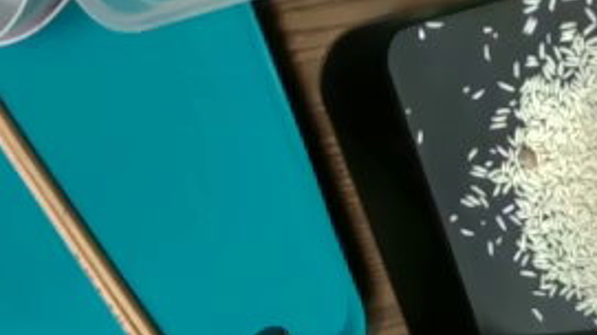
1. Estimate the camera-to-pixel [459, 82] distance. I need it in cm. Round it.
Around 28 cm.
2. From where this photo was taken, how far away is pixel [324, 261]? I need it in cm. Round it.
Around 35 cm.
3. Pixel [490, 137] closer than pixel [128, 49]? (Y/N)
Y.
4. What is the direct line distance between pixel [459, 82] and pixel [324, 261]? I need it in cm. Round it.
Around 12 cm.
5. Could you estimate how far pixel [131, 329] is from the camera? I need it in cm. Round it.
Around 43 cm.
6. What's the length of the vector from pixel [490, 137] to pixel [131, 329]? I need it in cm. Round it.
Around 24 cm.
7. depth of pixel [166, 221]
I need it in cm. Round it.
Around 39 cm.
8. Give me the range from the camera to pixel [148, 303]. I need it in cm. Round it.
Around 42 cm.
